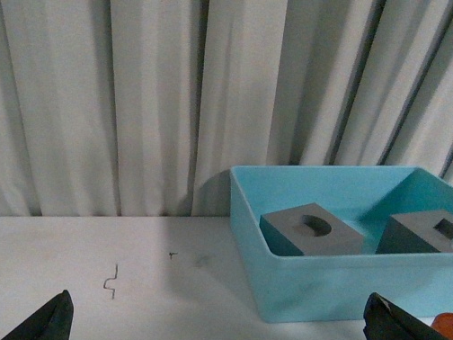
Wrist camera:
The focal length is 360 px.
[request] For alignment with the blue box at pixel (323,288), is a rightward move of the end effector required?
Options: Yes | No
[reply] Yes
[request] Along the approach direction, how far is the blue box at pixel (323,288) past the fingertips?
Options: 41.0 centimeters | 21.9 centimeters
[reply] 21.9 centimeters
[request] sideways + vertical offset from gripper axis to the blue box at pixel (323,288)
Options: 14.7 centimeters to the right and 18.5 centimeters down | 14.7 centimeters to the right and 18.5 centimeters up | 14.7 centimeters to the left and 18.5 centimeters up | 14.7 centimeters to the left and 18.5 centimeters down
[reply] 14.7 centimeters to the right and 18.5 centimeters down
